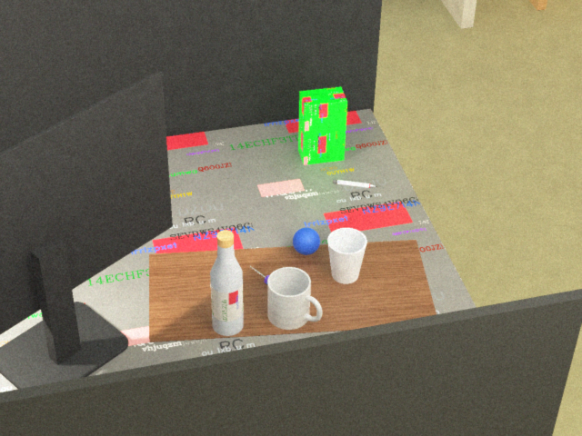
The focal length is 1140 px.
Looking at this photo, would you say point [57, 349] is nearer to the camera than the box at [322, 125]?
Yes
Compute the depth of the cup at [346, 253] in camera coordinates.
7.3 ft
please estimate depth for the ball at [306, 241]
7.6 ft
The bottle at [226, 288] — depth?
6.9 ft
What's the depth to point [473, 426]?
6.3 ft
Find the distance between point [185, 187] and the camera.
8.3 ft
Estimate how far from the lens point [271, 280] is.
7.2 ft
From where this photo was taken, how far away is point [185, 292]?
7.4 ft
